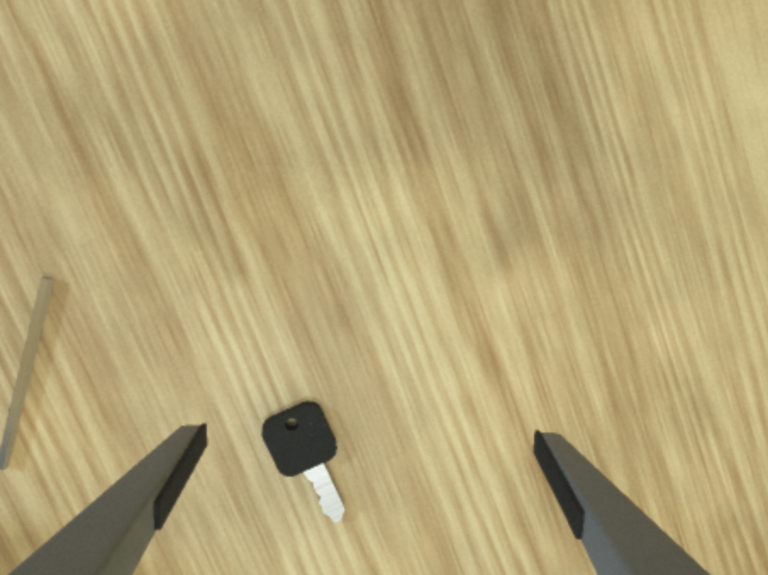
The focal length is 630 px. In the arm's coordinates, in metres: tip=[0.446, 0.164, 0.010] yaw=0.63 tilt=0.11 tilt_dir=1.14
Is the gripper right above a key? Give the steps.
Key: pixel (306, 450)
Where the gripper would land: (352, 352)
Error right in the picture ≈ -0.015 m
Error up in the picture ≈ -0.030 m
Picture right, in the arm's axes = (cos(yaw), sin(yaw)) = (cos(0.63), sin(0.63)) = (0.808, 0.589)
Picture up, in the arm's axes = (-sin(yaw), cos(yaw)) = (-0.589, 0.808)
Move = error right × picture right + error up × picture up = -0.015 × (0.808, 0.589) + (-0.030) × (-0.589, 0.808) = (0.006, -0.033) m
New position = tip + move = (0.446, 0.164) + (0.006, -0.033) = (0.452, 0.131) m
Distance to move = √(0.006² + (-0.033)²) = 0.034 m
Lined up (within 0.02 m)? 0.034 ≥ 0.02, so no
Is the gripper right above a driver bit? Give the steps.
Driver bit: pixel (24, 372)
Where the gripper would land: (352, 352)
Error right in the picture ≈ -0.096 m
Error up in the picture ≈ -0.004 m
Picture right, in the arm's axes = (cos(yaw), sin(yaw)) = (cos(0.63), sin(0.63)) = (0.808, 0.589)
Picture up, in the arm's axes = (-sin(yaw), cos(yaw)) = (-0.589, 0.808)
Move = error right × picture right + error up × picture up = -0.096 × (0.808, 0.589) + (-0.004) × (-0.589, 0.808) = (-0.075, -0.060) m
New position = tip + move = (0.446, 0.164) + (-0.075, -0.060) = (0.371, 0.104) m
Distance to move = √((-0.075)² + (-0.060)²) = 0.096 m
Lined up (within 0.02 m)? 0.096 ≥ 0.02, so no
